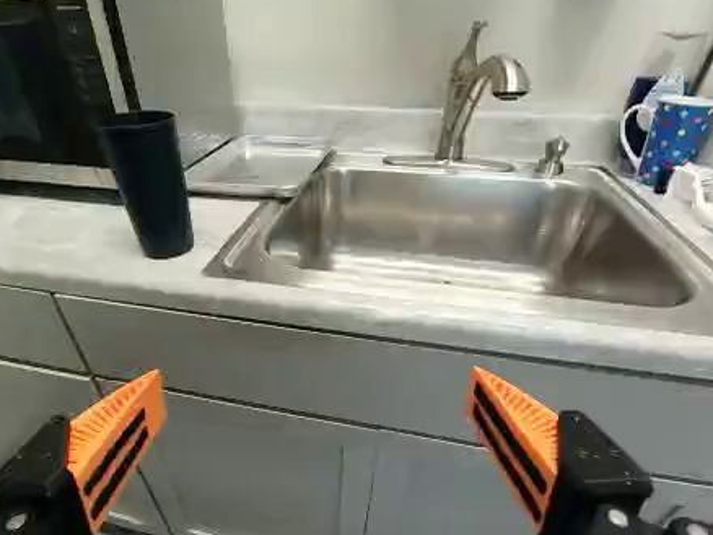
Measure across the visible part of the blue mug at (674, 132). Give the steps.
Physical size ≈ 11.8 cm
Edges: (659, 98), (686, 160)
Apparent size = √((686 - 659)² + (160 - 98)²) = 68 px
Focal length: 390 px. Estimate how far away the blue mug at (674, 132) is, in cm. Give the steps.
Depth = focal length × physical size / apparent size = 390 × 11.8 / 68 = 67.7 cm
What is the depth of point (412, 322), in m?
0.42
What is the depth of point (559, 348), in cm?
39.7
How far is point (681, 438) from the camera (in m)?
0.43
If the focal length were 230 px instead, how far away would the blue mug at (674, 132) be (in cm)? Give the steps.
Depth = focal length × physical size / apparent size = 230 × 11.8 / 68 = 39.9 cm
